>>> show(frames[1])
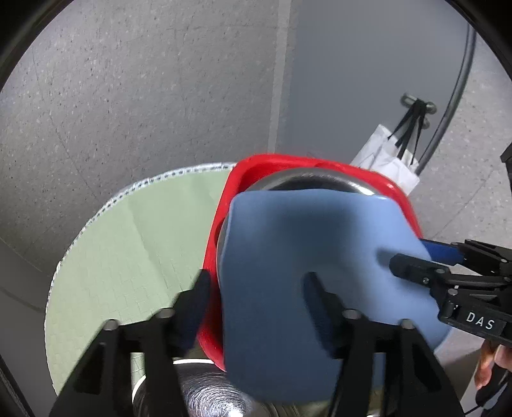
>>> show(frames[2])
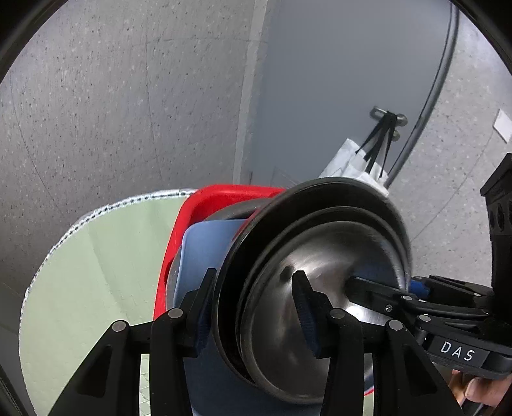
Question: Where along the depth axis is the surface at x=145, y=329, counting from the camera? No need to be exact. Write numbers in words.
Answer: seven centimetres

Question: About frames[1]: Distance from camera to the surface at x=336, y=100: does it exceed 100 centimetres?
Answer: no

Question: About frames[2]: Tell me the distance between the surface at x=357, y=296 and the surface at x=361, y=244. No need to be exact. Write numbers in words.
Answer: four centimetres

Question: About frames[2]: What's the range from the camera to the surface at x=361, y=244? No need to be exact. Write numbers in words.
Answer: fourteen centimetres

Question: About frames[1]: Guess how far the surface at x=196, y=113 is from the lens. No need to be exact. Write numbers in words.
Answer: sixty-two centimetres

